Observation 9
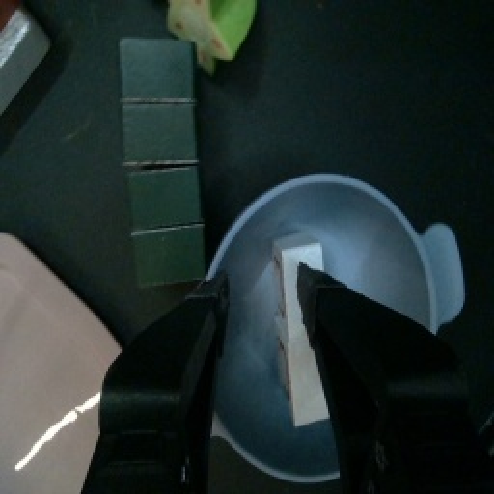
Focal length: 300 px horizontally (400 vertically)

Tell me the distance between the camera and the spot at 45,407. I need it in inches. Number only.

8.4

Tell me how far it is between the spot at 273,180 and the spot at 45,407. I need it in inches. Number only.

8.0

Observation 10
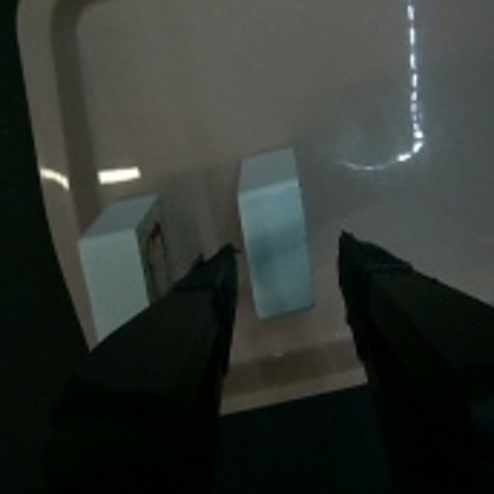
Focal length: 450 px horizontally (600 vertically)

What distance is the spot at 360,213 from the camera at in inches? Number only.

6.9

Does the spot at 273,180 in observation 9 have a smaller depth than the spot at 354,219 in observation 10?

No

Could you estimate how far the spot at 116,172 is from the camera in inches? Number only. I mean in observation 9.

8.2

